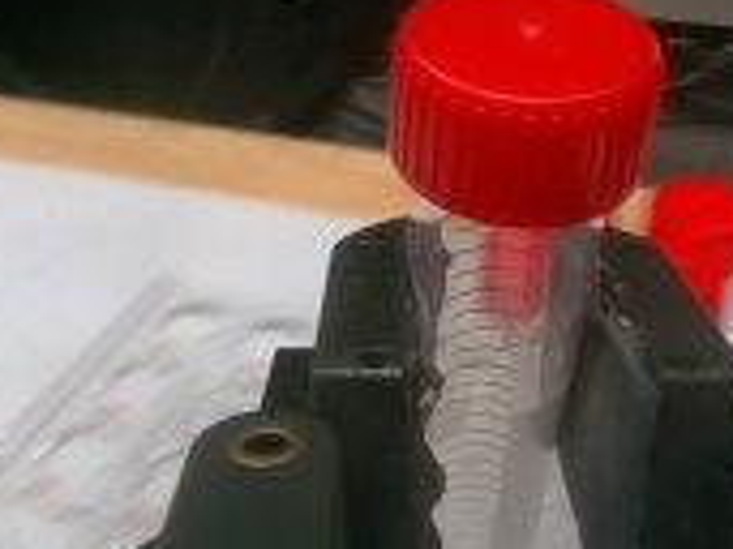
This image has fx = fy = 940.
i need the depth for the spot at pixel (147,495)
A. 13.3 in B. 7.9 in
B
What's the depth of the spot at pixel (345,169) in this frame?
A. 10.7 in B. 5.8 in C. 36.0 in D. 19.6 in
D
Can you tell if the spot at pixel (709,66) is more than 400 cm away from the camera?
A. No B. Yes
A
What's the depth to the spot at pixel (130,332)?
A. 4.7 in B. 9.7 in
B
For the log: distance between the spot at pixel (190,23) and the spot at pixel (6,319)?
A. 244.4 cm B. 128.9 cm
B
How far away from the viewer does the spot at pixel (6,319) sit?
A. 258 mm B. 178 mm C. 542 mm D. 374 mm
D
